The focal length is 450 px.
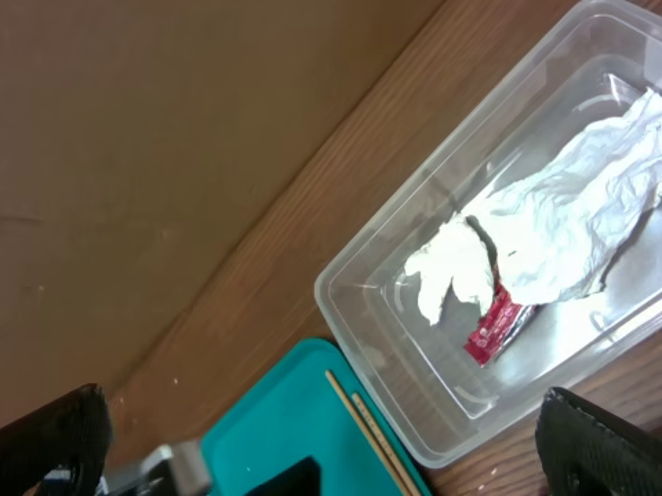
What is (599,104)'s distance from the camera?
1.247ft

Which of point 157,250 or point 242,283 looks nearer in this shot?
point 157,250

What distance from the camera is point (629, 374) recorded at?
35.2cm

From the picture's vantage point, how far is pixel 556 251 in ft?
1.143

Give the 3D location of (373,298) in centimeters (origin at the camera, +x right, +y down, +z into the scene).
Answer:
(4.5, 5.4, 48.5)

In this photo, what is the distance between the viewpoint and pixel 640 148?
32.8 cm

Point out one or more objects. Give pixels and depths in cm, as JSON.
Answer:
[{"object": "brown backdrop", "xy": [91, 138], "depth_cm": 39.6}]

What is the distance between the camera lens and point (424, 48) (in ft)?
1.612

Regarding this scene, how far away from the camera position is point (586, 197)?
0.331 m

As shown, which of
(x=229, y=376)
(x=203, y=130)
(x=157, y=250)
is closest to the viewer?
(x=203, y=130)

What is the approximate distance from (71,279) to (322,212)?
0.307m

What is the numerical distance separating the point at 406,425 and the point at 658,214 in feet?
0.933

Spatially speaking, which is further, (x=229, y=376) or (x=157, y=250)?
(x=229, y=376)

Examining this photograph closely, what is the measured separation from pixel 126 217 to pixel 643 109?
1.616 ft

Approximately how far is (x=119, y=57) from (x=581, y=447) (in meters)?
0.396

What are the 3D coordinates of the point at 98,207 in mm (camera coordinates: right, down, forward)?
(-243, -42, 459)

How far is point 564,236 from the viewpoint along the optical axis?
0.343 m

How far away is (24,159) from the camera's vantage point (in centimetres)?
37.6
